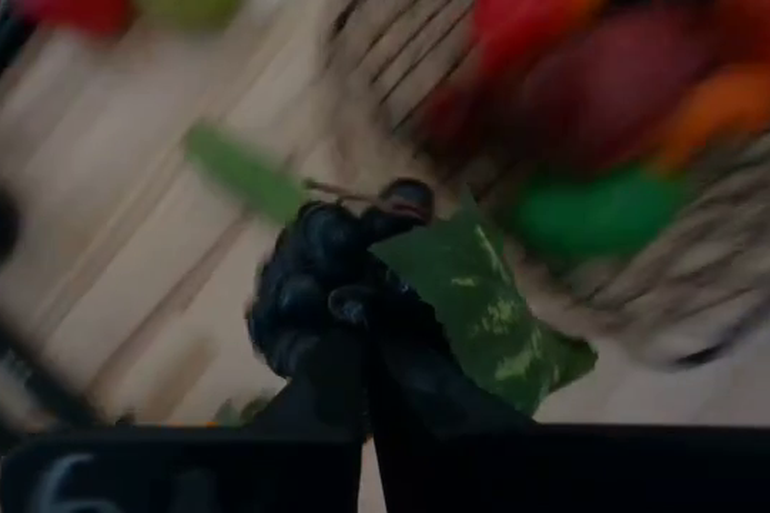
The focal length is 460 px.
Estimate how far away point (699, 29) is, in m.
0.251
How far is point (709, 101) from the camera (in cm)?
24.9
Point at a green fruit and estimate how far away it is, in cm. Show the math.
Location: (579, 221)
Edges: (510, 224), (681, 205)
Apparent size = √((681 - 510)² + (224 - 205)²) = 172 px
Real size ≈ 10.1 cm
Depth = focal length · real size / apparent size = 460 · 10.1 / 172 = 27.0 cm
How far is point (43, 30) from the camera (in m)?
0.380
